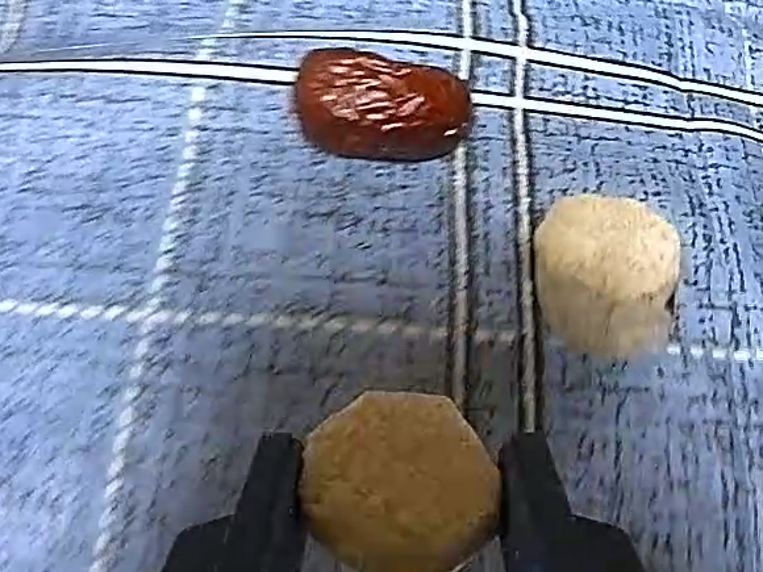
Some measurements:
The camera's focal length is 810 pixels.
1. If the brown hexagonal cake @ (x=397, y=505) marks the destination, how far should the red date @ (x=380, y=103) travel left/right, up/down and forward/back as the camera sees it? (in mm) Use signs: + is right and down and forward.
[4, 69, -82]
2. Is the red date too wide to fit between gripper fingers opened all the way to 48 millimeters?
nope
